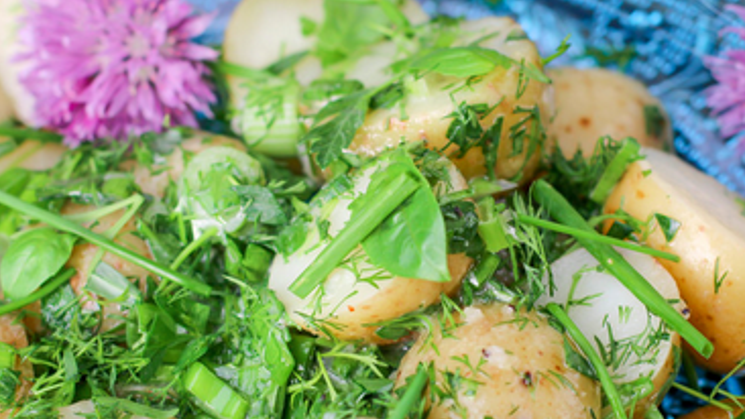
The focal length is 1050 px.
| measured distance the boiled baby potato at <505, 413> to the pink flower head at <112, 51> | 114 mm |
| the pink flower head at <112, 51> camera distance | 220 mm |
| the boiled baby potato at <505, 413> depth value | 164 mm |
